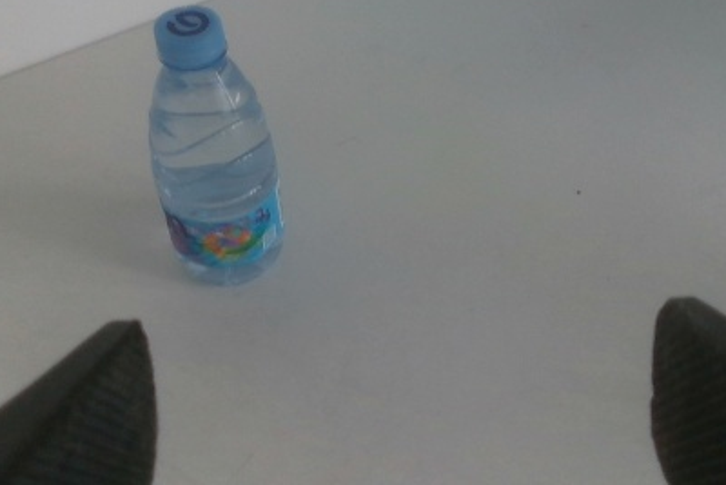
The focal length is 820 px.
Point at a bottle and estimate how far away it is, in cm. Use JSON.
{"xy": [213, 155], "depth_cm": 41.5}
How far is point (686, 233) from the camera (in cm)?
50.4
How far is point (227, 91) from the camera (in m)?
0.41
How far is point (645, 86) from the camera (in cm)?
60.5
